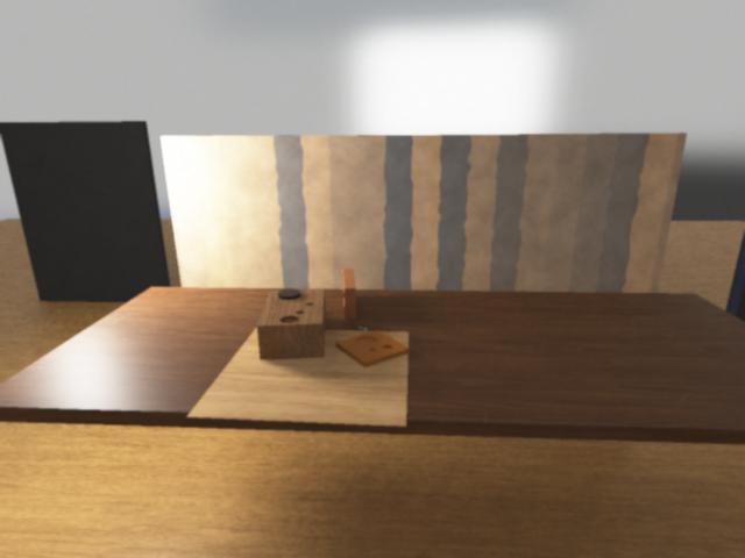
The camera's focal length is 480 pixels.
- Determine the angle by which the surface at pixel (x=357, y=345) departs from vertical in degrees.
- Approximately 84 degrees.
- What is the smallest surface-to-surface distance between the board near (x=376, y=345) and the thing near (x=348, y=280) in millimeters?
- Approximately 104 millimeters.
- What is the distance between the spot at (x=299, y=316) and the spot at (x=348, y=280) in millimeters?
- Approximately 230 millimeters.
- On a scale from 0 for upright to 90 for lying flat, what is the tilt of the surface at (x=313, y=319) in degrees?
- Approximately 88 degrees.
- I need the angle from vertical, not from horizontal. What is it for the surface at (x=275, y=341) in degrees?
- Approximately 0 degrees.
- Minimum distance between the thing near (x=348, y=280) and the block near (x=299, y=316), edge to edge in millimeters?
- Approximately 44 millimeters.
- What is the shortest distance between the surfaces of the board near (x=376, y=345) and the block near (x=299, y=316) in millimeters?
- Approximately 24 millimeters.
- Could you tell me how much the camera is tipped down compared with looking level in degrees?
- Approximately 18 degrees.
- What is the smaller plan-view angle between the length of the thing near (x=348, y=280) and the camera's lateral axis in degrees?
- Approximately 86 degrees.
